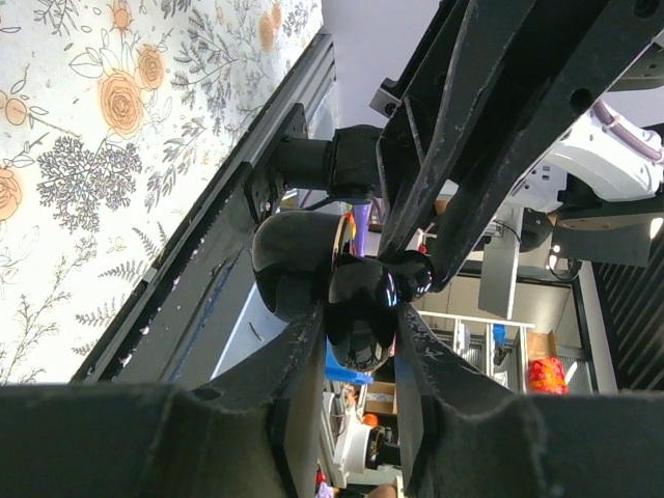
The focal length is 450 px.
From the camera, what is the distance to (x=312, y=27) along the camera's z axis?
66.1cm

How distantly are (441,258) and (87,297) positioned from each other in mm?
241

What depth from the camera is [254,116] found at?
1.645 ft

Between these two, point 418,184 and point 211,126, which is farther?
point 211,126

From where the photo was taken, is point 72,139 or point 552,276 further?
point 552,276

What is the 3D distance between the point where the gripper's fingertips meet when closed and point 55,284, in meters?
0.203

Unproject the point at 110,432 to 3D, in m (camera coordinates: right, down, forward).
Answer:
(-0.016, 0.013, 0.033)

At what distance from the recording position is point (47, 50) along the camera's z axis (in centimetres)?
24.7

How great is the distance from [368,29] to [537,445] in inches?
31.56

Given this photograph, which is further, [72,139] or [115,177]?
[115,177]

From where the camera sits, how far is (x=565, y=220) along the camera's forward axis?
0.509 metres

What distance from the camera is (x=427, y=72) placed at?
0.175 m

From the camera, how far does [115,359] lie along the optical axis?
0.321 meters

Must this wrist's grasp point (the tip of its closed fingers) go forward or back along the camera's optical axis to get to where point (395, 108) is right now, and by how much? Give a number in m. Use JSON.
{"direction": "forward", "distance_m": 0.039}

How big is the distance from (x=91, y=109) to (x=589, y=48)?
0.879ft

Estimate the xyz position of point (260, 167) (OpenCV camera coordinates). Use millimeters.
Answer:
(-78, -91, 507)

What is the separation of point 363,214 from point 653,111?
596mm

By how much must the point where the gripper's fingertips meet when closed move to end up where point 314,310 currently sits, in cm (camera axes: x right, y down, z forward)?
(-1.4, -0.2, -1.8)

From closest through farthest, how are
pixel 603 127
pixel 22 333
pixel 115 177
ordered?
pixel 22 333 < pixel 115 177 < pixel 603 127

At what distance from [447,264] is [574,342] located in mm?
5303

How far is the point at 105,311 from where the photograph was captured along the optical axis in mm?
305

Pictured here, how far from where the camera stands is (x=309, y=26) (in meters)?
0.647

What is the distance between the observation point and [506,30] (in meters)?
0.141

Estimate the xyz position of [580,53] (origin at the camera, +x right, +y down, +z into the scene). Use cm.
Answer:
(8.1, -6.4, 14.0)

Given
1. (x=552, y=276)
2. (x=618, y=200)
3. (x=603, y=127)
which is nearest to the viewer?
(x=603, y=127)

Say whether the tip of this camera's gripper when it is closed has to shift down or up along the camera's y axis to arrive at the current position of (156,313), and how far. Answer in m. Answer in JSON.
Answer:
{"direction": "down", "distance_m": 0.031}

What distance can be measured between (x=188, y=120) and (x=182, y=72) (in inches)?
1.48
